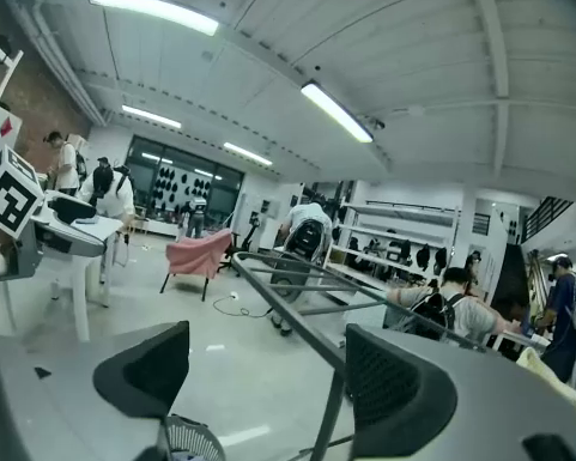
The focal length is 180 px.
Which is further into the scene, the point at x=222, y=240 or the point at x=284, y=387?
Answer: point at x=222, y=240
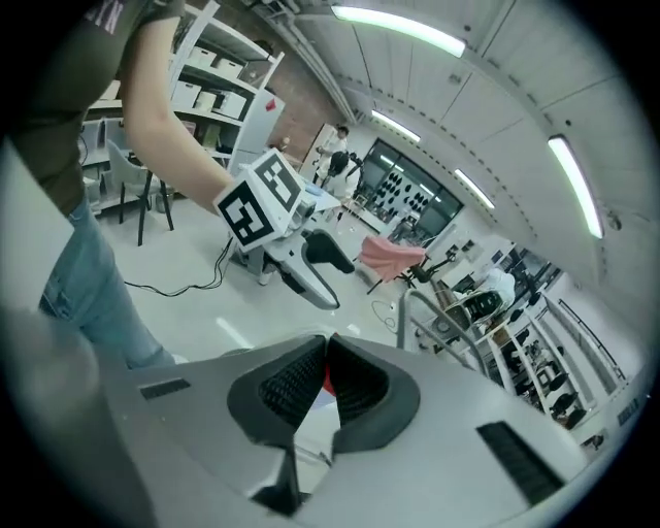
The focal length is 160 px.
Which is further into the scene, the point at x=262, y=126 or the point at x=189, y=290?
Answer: point at x=262, y=126
